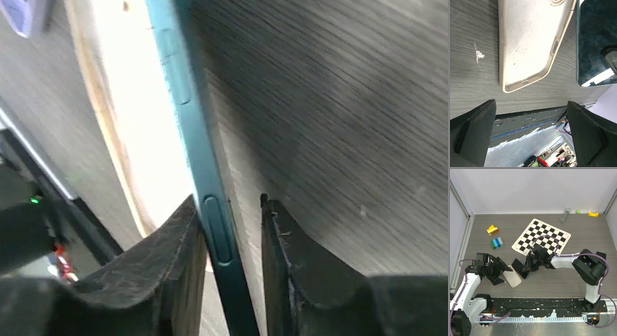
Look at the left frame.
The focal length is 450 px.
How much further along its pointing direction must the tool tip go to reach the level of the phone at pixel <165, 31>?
1.4 cm

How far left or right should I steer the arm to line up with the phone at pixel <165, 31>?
1.7 cm to the left

